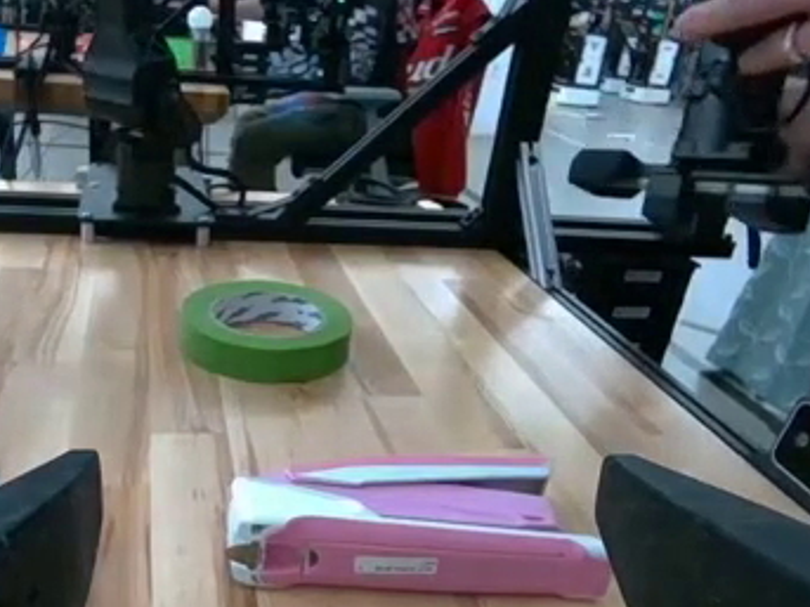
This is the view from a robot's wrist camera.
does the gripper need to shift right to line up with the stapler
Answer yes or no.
Yes
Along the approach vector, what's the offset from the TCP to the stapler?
0.193m
